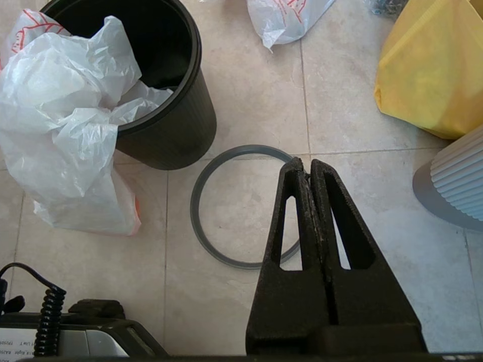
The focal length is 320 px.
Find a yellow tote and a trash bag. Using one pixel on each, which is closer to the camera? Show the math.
Yellow tote: at (453, 77), depth ≈ 51.4 cm
Trash bag: at (71, 91), depth ≈ 41.7 cm
Compare the depths: 41.7 < 51.4
Answer: trash bag
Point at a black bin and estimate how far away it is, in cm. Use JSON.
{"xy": [167, 139], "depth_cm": 49.7}
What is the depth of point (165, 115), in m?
0.43
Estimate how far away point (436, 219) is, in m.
0.65
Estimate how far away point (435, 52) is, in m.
0.53
